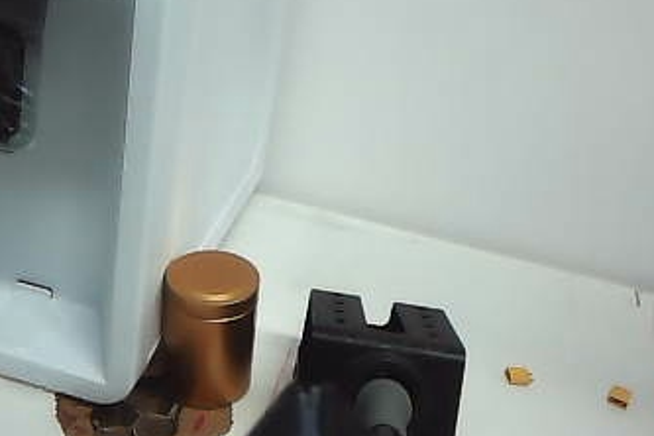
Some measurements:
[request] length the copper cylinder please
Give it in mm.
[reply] 76
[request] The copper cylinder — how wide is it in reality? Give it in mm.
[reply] 44
